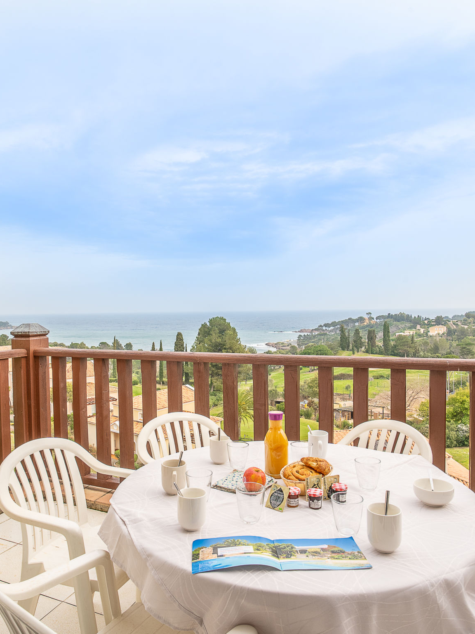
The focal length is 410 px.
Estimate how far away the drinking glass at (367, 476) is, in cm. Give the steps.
Endpoints: (367, 456), (367, 491)
Actual size ≈ 11.1 cm
Apparent size = 491 - 456 = 35 px
Distance = focal length · actual size / apparent size = 410 · 11.1 / 35 = 130.0 cm
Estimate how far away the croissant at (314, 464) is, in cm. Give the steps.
Endpoints: (303, 457), (330, 472)
Actual size ≈ 10.4 cm
Apparent size = √((330 - 303)² + (472 - 457)²) = 31 px
Distance = focal length · actual size / apparent size = 410 · 10.4 / 31 = 137.5 cm
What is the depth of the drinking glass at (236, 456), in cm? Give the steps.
Endpoints: (238, 440), (238, 471)
Actual size ≈ 12.0 cm
Apparent size = 471 - 440 = 31 px
Distance = focal length · actual size / apparent size = 410 · 12.0 / 31 = 158.7 cm
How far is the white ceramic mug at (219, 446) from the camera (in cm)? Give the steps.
Endpoints: (221, 433), (221, 464)
Actual size ≈ 12.2 cm
Apparent size = 464 - 433 = 31 px
Distance = focal length · actual size / apparent size = 410 · 12.2 / 31 = 161.4 cm
